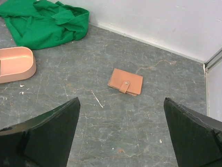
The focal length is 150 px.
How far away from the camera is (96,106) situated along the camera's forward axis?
467 mm

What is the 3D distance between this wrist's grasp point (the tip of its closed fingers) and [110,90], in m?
0.351

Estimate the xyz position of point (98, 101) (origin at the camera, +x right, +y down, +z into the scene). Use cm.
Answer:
(-3.7, 5.7, 47.6)

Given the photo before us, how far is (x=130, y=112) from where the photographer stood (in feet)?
1.540

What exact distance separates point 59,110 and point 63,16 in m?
0.561

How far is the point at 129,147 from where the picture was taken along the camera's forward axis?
41.8 cm

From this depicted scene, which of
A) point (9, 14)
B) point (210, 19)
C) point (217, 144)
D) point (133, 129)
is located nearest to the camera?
point (217, 144)

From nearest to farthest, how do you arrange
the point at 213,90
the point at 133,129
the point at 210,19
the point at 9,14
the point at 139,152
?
the point at 139,152 < the point at 133,129 < the point at 210,19 < the point at 213,90 < the point at 9,14

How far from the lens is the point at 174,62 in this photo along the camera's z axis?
1.945 feet

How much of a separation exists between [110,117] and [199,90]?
1.166 feet

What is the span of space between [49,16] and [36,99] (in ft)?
1.145

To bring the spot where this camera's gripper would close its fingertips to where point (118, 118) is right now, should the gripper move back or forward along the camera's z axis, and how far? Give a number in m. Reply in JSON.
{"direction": "forward", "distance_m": 0.307}

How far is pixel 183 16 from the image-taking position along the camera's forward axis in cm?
51.1

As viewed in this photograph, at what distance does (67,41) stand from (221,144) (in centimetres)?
57.8

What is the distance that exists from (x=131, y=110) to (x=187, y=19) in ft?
1.241

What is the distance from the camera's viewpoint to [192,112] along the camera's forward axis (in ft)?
0.317

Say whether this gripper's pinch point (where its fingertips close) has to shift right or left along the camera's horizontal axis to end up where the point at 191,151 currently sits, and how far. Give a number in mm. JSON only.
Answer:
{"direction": "right", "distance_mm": 38}

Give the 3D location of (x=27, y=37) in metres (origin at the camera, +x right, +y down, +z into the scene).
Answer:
(-0.275, -0.150, 0.518)

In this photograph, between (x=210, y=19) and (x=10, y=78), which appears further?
(x=210, y=19)

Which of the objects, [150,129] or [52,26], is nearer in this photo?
[150,129]

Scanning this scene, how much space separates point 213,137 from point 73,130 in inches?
4.19

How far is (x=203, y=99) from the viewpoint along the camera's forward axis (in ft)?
1.715

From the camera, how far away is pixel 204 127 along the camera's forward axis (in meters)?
0.073

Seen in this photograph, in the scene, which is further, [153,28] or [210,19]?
[153,28]

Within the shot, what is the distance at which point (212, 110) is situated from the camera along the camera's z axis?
19.88 inches

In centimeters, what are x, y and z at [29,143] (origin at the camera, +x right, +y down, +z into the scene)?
(-3.8, 2.8, 7.3)

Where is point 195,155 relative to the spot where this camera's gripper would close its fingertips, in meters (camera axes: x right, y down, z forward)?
(0.038, 0.025, -0.066)
